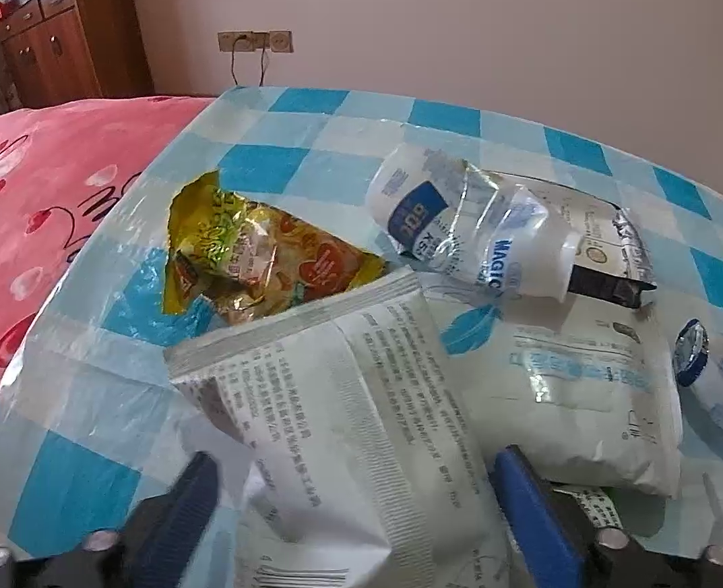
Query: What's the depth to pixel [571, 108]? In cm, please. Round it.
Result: ~111 cm
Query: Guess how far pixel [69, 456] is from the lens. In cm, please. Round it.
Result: ~13 cm
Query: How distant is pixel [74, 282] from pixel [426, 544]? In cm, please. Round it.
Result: ~21 cm
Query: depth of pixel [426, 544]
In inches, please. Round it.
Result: ~3 in
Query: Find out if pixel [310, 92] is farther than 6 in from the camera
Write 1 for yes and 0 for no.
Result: 1
